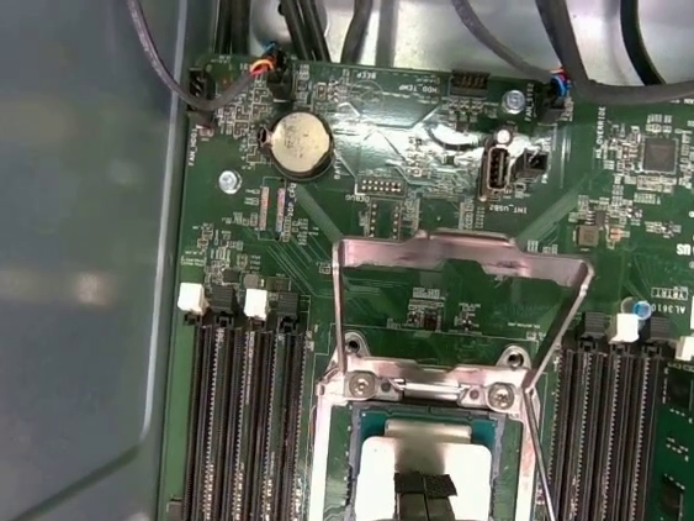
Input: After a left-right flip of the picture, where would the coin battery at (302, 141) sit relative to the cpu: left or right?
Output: right
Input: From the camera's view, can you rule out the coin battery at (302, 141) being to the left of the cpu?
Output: no
